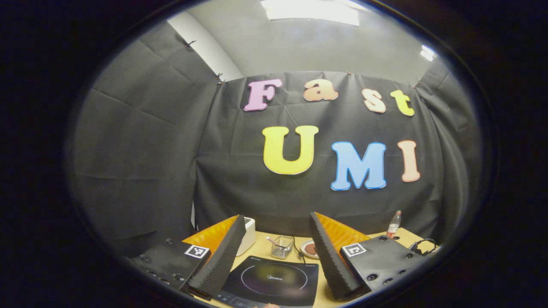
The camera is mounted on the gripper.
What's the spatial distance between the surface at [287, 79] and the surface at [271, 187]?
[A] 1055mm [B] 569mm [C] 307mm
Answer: A
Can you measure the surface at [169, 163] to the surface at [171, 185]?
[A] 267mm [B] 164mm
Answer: B
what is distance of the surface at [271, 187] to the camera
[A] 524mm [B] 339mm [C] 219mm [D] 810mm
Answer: D
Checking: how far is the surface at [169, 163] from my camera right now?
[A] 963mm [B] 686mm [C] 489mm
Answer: B
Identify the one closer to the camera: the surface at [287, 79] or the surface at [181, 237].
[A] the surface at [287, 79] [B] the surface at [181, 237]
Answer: B
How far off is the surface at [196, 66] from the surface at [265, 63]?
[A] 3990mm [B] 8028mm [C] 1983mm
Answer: C
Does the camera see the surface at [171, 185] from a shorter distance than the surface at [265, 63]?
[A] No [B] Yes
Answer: B
